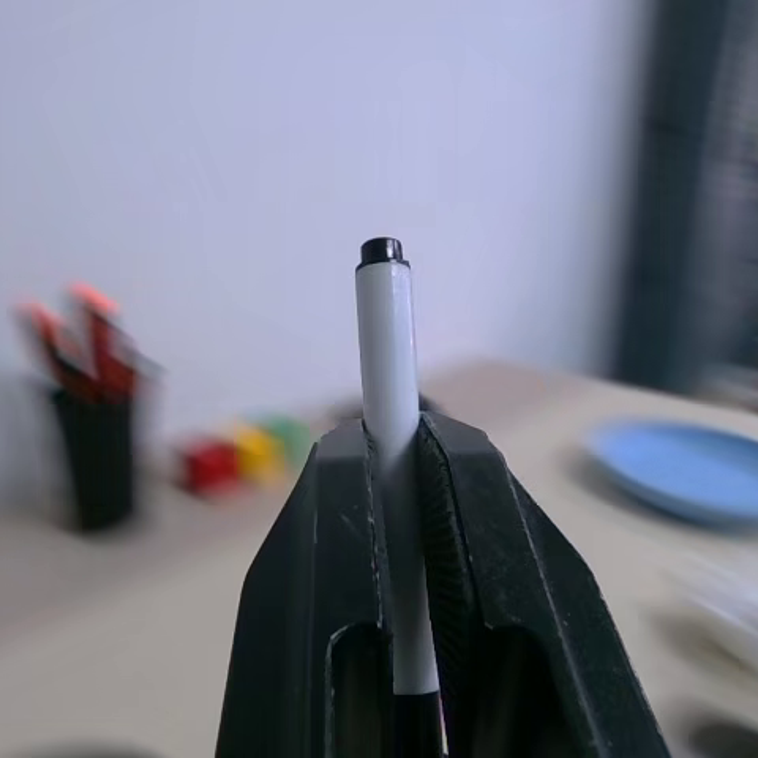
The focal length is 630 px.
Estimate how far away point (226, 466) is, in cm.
54.8
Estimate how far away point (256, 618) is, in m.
0.06
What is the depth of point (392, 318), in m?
0.09
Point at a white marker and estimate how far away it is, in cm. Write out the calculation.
Pixel: (382, 275)
Edge pixels: (379, 238), (410, 694)
Span in the image = √((410 − 379)² + (694 − 238)²) = 457 px
Actual span ≈ 6.7 cm
Depth = focal length × actual span ÷ span in the image = 630 × 6.7 ÷ 457 = 9.2 cm
